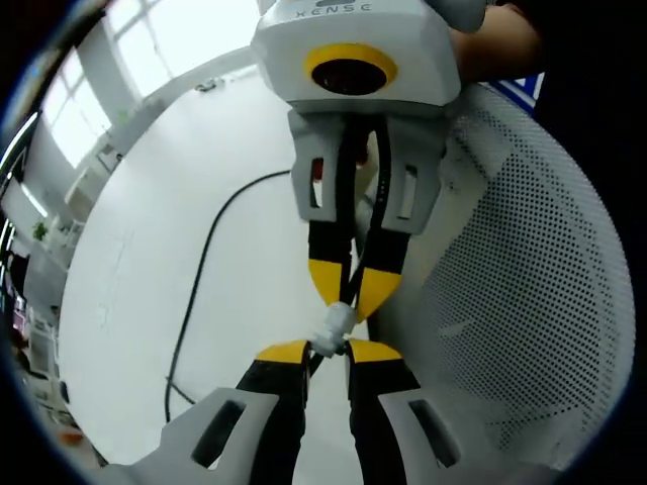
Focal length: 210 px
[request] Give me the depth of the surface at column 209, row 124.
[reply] The distance from the camera to the surface at column 209, row 124 is 23.9 in.
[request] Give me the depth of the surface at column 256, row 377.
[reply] The distance from the camera to the surface at column 256, row 377 is 2.6 in.
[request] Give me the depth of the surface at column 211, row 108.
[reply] The distance from the camera to the surface at column 211, row 108 is 28.3 in.
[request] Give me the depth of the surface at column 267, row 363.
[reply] The distance from the camera to the surface at column 267, row 363 is 3.1 in.
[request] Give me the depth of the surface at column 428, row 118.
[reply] The distance from the camera to the surface at column 428, row 118 is 3.0 in.
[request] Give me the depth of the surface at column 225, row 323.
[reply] The distance from the camera to the surface at column 225, row 323 is 10.1 in.
